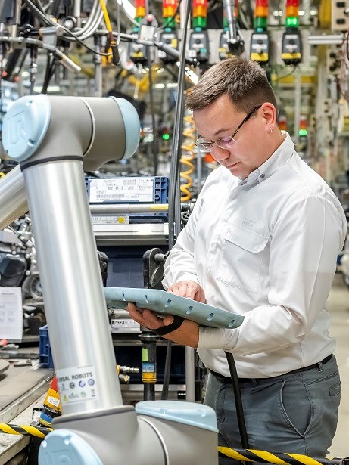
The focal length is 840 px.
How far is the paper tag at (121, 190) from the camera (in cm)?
429.3
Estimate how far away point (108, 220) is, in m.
4.180
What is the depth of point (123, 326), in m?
4.160
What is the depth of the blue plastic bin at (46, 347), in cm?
488.7
